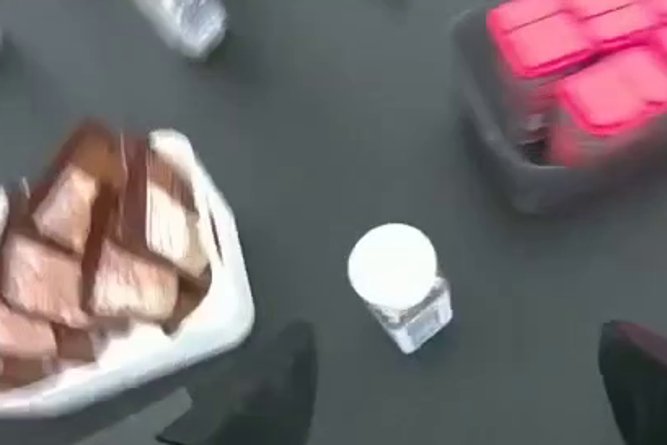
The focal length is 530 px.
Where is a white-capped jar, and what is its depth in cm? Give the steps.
Location: (398, 282)
Edges: (370, 308), (436, 257)
Apparent size = √((436 − 370)² + (308 − 257)²) = 83 px
Actual size ≈ 4.3 cm
Distance from the camera = focal length × actual size / apparent size = 530 × 4.3 / 83 = 27.5 cm
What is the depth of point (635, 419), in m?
0.089
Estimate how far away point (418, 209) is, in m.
0.409
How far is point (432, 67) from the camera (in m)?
0.461
